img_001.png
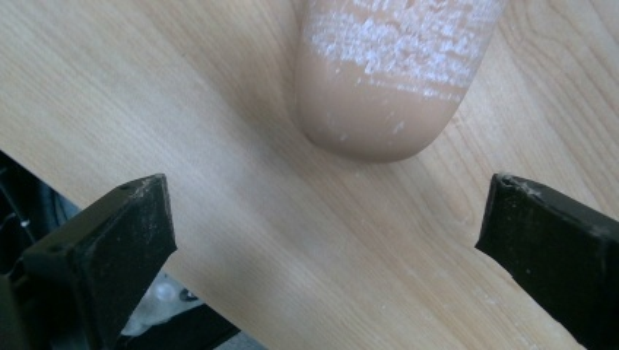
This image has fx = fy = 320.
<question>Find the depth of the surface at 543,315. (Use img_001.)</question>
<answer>16.7 cm</answer>
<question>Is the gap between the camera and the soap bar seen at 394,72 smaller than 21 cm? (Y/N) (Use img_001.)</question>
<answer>Y</answer>
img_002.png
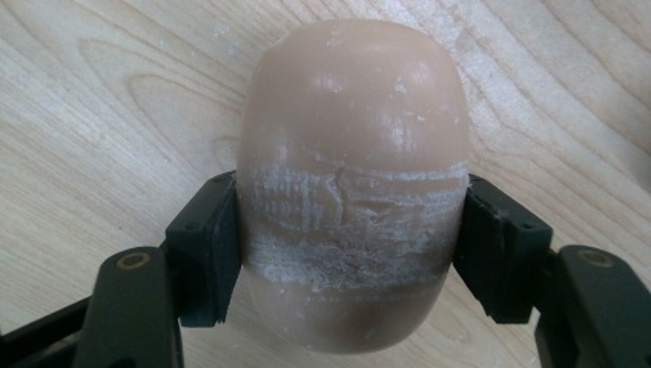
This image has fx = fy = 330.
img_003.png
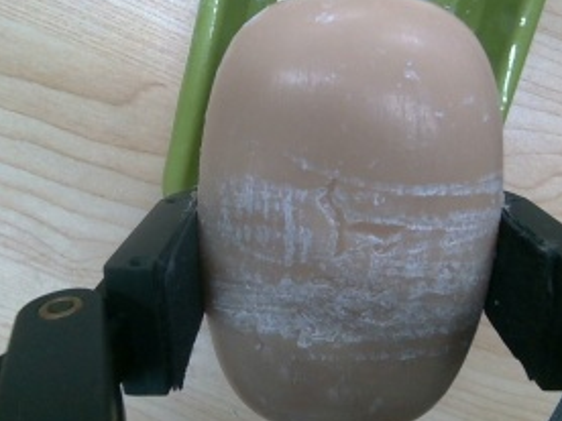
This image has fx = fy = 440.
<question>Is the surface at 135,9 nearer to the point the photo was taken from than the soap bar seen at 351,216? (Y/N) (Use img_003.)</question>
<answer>N</answer>
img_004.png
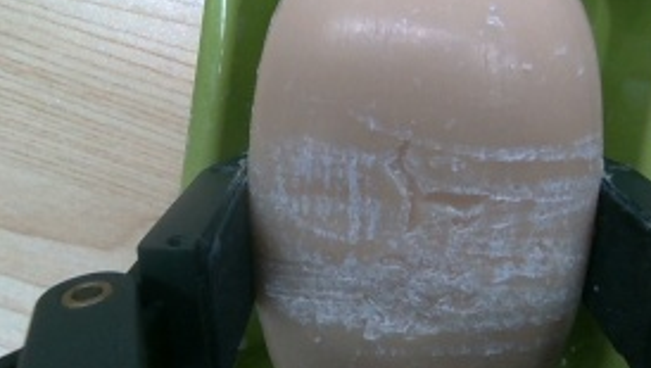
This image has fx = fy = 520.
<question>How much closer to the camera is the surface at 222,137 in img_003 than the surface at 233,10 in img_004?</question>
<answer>2.1 cm</answer>
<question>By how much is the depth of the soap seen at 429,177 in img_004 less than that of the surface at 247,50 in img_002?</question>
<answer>2.5 cm</answer>
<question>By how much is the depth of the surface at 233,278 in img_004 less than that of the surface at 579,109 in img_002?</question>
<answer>2.6 cm</answer>
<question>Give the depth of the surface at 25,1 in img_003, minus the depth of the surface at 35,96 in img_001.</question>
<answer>3.5 cm</answer>
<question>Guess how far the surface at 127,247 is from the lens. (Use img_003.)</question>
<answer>7.4 cm</answer>
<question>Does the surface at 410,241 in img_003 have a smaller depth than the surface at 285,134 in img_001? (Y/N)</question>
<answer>Y</answer>
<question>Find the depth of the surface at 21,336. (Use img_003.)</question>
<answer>6.2 cm</answer>
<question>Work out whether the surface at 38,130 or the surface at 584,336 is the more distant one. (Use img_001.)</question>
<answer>The surface at 38,130</answer>
